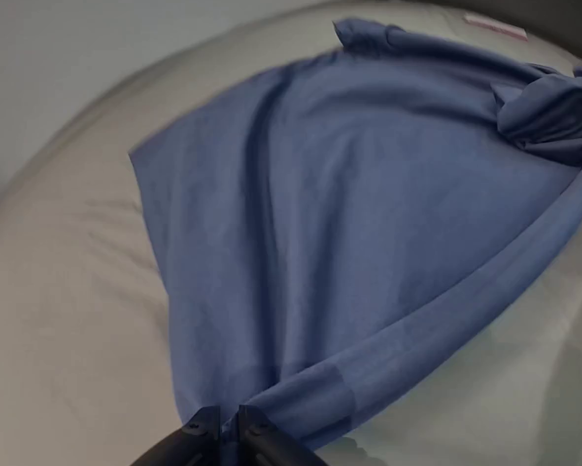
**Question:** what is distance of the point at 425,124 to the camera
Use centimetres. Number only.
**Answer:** 24.1

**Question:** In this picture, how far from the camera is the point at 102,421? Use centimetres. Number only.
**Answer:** 13.7

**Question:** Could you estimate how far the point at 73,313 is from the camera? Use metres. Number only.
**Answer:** 0.212

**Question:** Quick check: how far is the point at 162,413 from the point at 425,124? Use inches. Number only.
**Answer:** 12.6

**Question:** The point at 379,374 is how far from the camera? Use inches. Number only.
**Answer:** 4.6

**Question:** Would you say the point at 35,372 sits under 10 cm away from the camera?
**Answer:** Nope.

